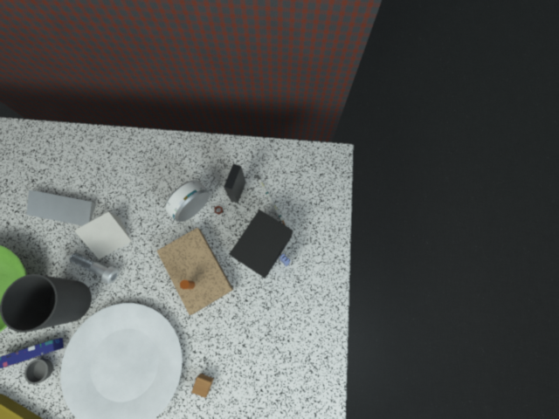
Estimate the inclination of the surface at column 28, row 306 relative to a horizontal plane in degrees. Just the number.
87

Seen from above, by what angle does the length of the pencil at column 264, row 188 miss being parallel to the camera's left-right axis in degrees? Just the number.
61

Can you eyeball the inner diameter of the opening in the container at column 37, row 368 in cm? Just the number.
3.5

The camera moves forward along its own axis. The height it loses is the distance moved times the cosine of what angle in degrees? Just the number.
14

